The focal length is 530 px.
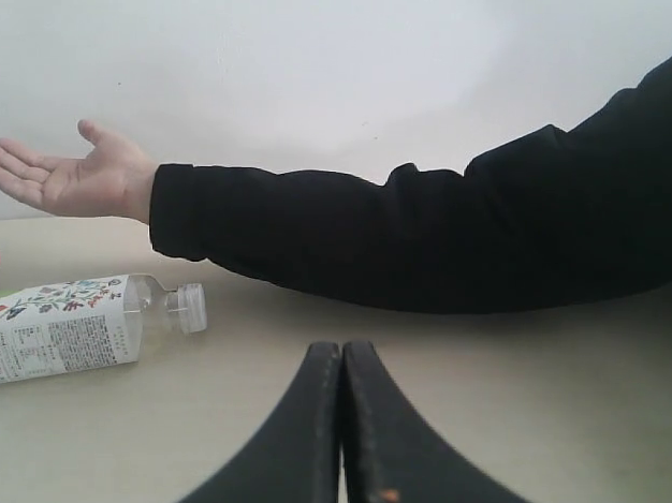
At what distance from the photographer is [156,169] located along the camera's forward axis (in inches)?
16.57

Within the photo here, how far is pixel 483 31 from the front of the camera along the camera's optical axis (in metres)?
0.61

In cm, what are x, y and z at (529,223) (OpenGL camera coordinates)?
(13.5, 2.0, -37.1)

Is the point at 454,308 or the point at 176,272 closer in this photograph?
the point at 454,308

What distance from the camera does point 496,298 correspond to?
1.330 ft

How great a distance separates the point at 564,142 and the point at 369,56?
1.032ft

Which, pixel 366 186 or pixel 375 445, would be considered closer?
pixel 375 445

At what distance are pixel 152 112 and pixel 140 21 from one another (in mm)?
101

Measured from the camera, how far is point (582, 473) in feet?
1.09

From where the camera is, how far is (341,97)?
2.096 feet

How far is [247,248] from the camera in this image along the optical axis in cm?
40.9

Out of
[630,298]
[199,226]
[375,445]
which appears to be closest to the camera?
[375,445]

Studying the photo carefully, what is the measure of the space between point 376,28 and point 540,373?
1.358 feet

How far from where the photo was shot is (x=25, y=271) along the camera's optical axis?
56.5cm

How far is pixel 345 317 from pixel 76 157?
1.357 ft

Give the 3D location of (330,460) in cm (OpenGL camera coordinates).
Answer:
(-0.1, -3.0, -7.7)

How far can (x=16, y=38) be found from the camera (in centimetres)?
58.0

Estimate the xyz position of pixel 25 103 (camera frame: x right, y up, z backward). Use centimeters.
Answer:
(-36.2, 17.3, -61.7)

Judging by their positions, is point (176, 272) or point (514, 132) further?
point (514, 132)

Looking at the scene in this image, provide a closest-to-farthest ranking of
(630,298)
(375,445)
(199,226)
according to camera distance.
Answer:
(375,445)
(199,226)
(630,298)

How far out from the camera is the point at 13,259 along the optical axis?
23.28 inches

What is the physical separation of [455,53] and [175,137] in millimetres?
353

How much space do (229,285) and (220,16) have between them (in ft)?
0.99
